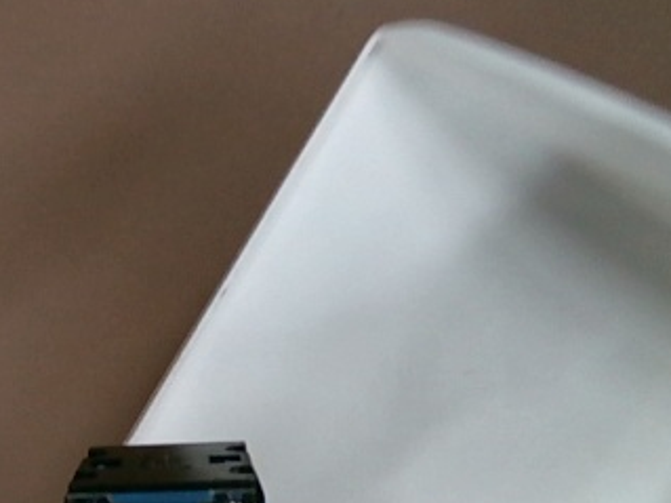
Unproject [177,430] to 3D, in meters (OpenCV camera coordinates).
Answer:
(-0.044, 0.049, 0.219)

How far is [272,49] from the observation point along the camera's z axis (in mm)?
422

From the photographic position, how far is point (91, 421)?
0.426 m

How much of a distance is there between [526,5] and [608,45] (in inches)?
1.93

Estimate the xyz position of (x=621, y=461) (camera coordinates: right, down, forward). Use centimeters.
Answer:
(8.0, 6.0, 24.5)

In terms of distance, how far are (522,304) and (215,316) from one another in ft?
0.281

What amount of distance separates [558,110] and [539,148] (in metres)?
0.035

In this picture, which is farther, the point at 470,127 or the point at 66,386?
the point at 66,386

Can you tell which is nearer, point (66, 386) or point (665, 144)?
point (665, 144)

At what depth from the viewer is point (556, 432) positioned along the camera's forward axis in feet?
0.791

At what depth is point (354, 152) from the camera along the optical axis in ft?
0.714

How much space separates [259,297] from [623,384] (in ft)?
0.350

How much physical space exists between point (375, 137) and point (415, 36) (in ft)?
0.100

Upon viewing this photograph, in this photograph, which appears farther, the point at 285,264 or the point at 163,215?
the point at 163,215

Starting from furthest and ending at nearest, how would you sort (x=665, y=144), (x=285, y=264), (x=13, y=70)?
(x=13, y=70), (x=285, y=264), (x=665, y=144)

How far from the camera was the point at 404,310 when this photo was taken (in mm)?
230

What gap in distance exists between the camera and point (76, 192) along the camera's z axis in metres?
0.412

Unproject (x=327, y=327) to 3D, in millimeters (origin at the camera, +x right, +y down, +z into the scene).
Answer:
(-3, 21, 225)

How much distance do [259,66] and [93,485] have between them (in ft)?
1.047

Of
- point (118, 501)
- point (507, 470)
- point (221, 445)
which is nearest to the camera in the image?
point (118, 501)

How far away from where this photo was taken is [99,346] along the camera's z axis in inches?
16.63

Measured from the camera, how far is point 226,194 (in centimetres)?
42.5

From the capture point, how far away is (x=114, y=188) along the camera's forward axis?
415 millimetres
